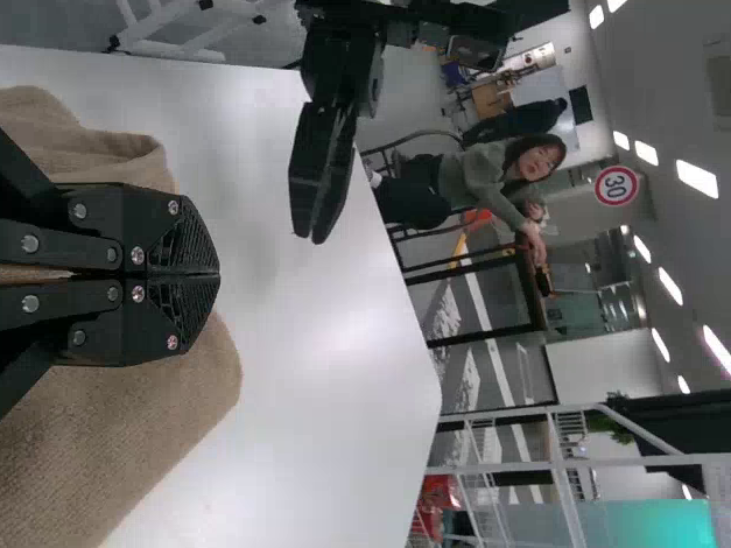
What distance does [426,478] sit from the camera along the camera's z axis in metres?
1.47

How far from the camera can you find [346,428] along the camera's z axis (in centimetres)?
50.8

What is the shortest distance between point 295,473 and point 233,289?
175mm

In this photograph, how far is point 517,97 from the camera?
677.8 centimetres

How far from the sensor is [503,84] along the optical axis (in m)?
6.80

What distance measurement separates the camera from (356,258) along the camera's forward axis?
2.092 feet

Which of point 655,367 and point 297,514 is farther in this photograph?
point 655,367

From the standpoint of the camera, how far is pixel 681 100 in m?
4.92

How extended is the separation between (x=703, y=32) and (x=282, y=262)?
5.56 m

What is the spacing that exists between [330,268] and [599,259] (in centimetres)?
779.5

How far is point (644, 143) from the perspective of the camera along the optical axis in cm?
594.9

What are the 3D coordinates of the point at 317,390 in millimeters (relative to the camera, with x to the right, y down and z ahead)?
(-49, 120, 476)

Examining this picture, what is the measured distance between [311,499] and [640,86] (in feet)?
22.11

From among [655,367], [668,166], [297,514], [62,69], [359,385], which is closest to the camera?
[62,69]

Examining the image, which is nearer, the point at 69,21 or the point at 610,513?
the point at 69,21

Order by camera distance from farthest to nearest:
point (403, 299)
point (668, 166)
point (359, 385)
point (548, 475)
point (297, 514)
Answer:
point (668, 166) > point (548, 475) > point (403, 299) > point (359, 385) > point (297, 514)

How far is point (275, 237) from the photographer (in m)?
0.47

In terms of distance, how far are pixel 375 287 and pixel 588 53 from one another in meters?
7.28

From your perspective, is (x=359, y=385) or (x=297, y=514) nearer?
(x=297, y=514)

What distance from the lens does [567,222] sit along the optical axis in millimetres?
7143

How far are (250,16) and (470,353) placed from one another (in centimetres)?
383.2

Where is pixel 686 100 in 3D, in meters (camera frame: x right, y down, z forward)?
(3.438, -1.863, 4.830)

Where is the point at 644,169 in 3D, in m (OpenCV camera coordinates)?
(3.822, -1.436, 6.201)
